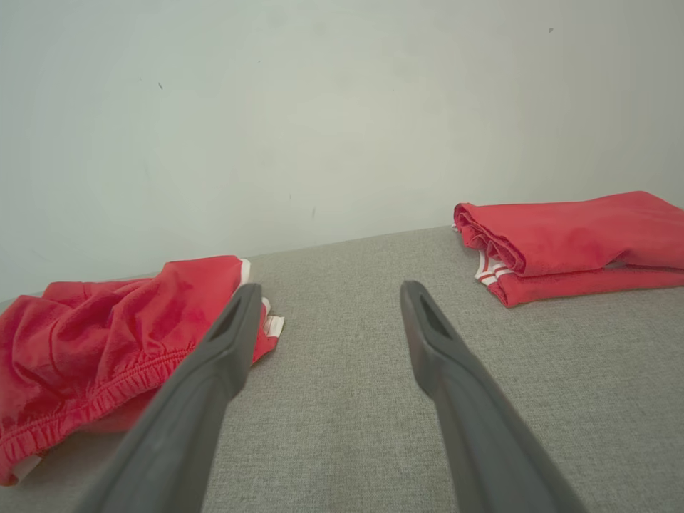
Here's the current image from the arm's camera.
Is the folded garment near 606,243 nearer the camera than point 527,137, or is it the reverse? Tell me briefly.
The folded garment near 606,243, by the look of it.
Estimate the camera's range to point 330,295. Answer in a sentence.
The depth is 32.9cm.
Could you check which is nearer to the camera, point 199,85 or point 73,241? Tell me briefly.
Closer: point 199,85
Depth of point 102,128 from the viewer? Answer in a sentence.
I'd say 57.9cm.
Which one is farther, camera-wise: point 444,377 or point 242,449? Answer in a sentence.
Point 242,449 is farther.
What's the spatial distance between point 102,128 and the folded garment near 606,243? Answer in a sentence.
They're about 70.2cm apart.
